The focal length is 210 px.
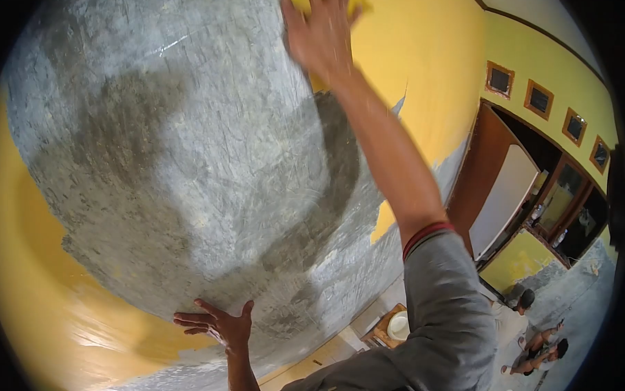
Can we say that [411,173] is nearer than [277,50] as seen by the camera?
No

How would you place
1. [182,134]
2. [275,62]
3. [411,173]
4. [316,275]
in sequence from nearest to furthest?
[182,134]
[275,62]
[411,173]
[316,275]

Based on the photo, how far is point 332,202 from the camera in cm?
44.5

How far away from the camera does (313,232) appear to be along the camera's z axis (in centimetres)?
45.8

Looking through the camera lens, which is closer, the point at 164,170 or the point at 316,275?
the point at 164,170

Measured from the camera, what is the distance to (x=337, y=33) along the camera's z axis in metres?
0.20

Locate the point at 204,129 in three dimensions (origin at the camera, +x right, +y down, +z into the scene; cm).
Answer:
(-11.9, -7.4, 20.5)

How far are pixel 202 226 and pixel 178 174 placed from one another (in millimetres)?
88

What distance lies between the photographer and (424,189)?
10.19 inches

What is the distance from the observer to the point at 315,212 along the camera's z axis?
423 millimetres

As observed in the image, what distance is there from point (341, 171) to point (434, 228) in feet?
0.70

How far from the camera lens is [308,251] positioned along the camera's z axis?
490mm

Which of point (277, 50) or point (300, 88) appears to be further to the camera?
point (300, 88)

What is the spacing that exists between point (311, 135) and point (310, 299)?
0.59m

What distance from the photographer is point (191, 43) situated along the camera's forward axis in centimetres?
14.3

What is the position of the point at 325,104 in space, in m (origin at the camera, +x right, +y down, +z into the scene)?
(0.020, -0.137, 0.298)

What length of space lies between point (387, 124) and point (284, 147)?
0.14 m

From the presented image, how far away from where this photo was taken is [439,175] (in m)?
1.02

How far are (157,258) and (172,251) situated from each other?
28 mm

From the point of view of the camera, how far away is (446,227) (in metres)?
0.25

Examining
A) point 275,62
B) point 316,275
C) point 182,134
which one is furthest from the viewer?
point 316,275

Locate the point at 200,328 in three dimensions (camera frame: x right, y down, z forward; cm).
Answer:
(-24.4, 29.5, 34.9)

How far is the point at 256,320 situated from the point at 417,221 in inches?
20.36
